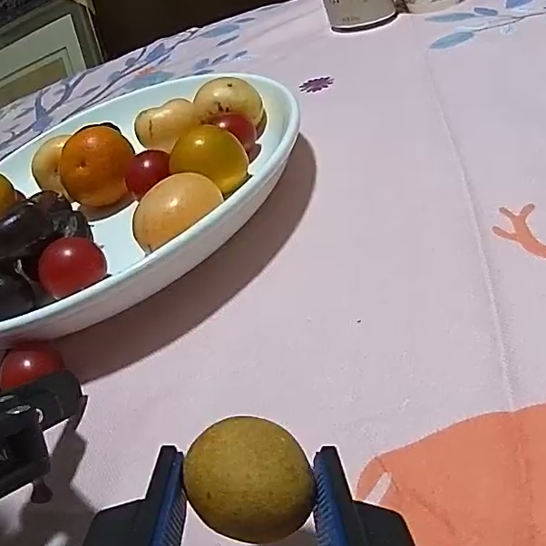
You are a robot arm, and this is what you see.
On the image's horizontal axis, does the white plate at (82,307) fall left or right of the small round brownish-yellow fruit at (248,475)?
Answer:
left
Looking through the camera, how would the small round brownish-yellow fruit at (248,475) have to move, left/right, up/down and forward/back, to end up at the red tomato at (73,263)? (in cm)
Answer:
left 7.8, up 5.7, forward 12.7
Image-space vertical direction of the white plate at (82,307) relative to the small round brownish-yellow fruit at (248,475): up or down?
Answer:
up
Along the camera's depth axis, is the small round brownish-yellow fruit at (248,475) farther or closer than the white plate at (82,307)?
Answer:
closer
